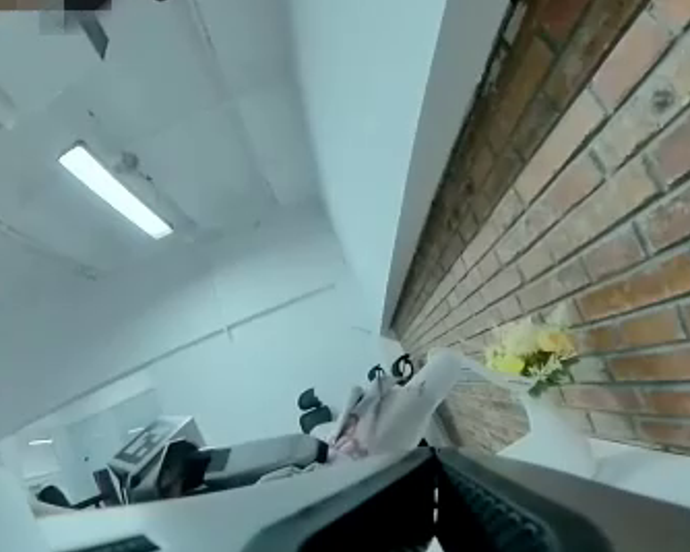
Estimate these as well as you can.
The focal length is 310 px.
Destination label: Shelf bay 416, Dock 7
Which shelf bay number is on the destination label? The label gives shelf bay 416.
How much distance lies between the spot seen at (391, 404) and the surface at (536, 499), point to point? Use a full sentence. Between the spot seen at (391, 404) and the surface at (536, 499), the distance is 0.165 m.
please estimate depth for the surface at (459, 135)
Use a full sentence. The surface at (459, 135) appears at a camera distance of 0.613 m.
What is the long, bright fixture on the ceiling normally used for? It is normally used to light up the room.
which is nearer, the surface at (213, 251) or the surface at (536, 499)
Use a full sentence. The surface at (213, 251) and the surface at (536, 499) differ in depth, and the closer of them is the surface at (536, 499).
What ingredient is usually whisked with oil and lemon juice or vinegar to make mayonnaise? Egg yolk
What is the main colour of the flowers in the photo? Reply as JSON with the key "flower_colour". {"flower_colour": "yellow"}
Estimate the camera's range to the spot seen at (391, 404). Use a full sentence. Looking through the camera, the spot seen at (391, 404) is about 0.219 m away.
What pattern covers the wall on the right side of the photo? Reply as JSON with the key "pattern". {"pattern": "rows of bricks with mortar lines between them"}
